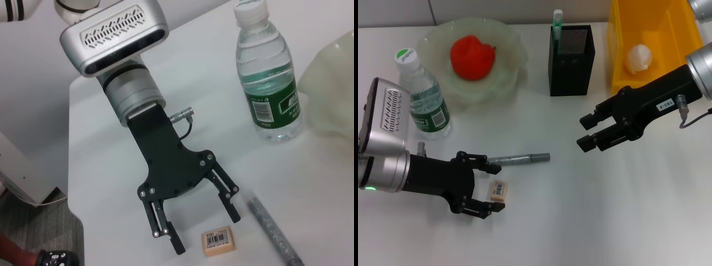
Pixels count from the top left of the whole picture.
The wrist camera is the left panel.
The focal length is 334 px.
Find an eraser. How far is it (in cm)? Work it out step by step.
Location: (220, 242)
Endpoints: (202, 245), (233, 237)
Size in pixels = √((233 − 202)² + (245 − 237)²) = 32 px
Real size ≈ 3.3 cm
Distance = focal length × real size / size in pixels = 334 × 3.3 / 32 = 34.4 cm
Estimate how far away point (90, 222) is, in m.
0.45
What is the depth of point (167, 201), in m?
0.42
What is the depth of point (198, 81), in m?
0.59
